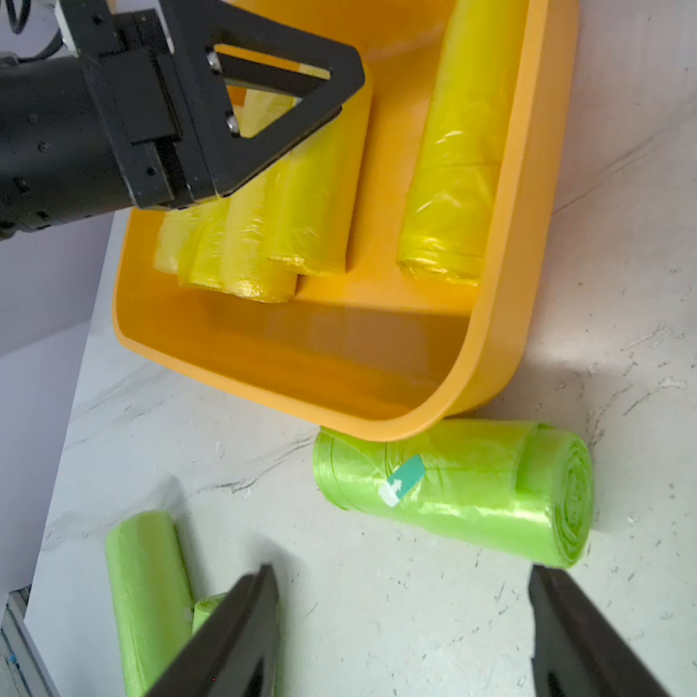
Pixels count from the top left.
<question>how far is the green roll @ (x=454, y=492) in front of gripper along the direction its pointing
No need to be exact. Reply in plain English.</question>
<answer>Roughly 79 millimeters ahead of the tips.</answer>
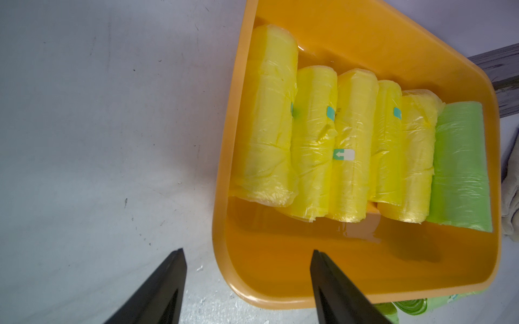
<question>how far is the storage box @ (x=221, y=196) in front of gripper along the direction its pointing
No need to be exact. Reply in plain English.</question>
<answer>Roughly 25 millimeters ahead of the tips.</answer>
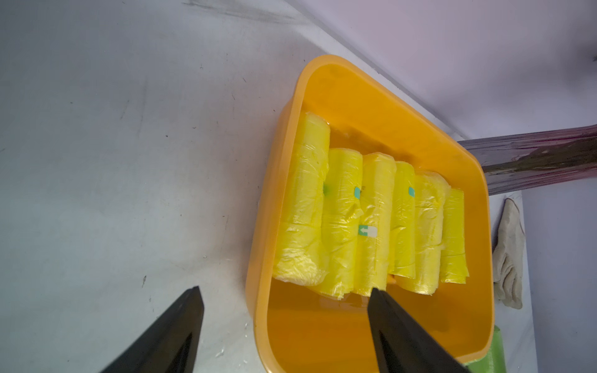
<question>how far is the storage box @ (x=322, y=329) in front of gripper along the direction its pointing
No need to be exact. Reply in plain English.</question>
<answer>Roughly 59 millimeters ahead of the tips.</answer>
